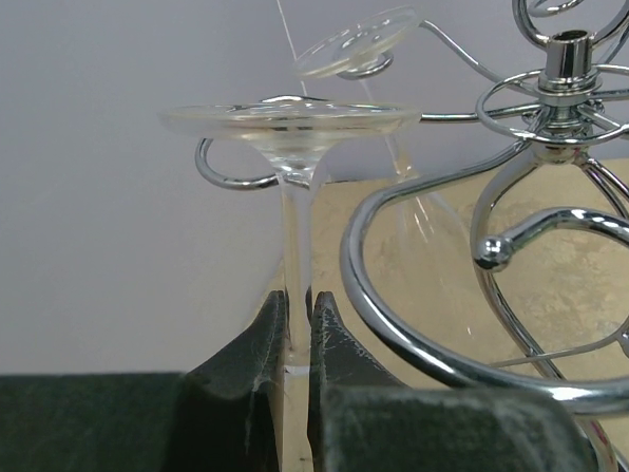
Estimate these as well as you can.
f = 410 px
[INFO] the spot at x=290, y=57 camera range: 73.9 cm
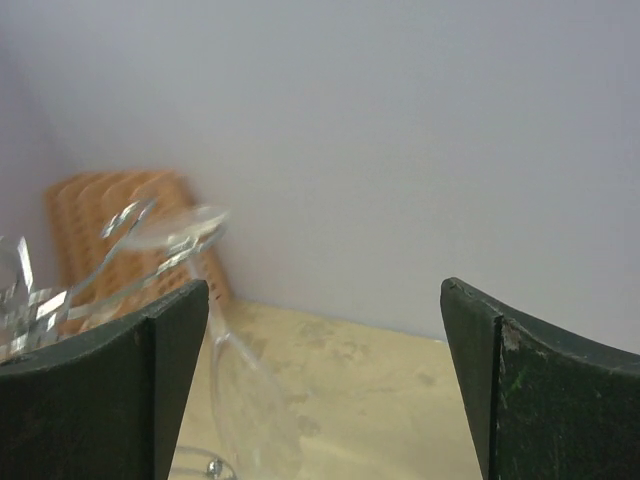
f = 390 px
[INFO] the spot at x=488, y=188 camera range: 41.0 cm
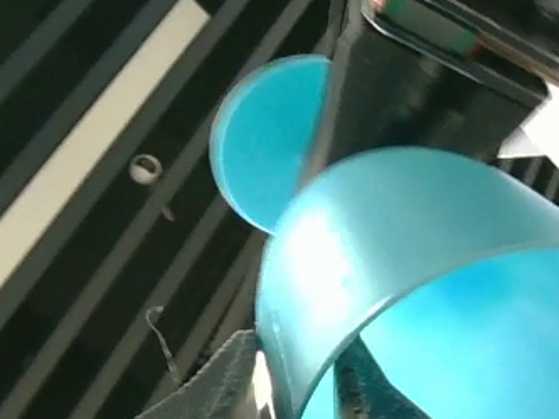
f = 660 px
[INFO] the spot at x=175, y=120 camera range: 187.7 cm
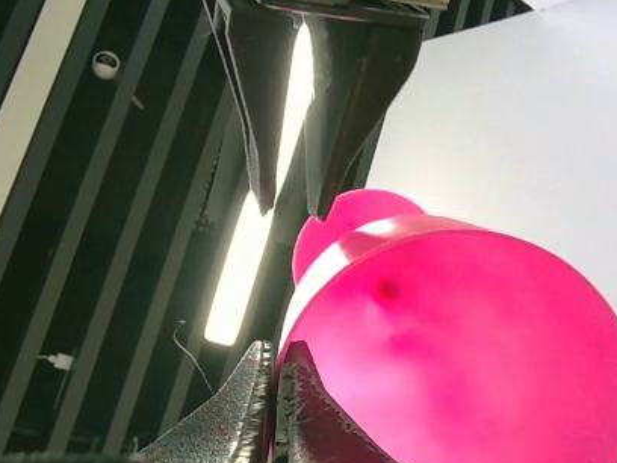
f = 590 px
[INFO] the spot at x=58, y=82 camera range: 157.0 cm
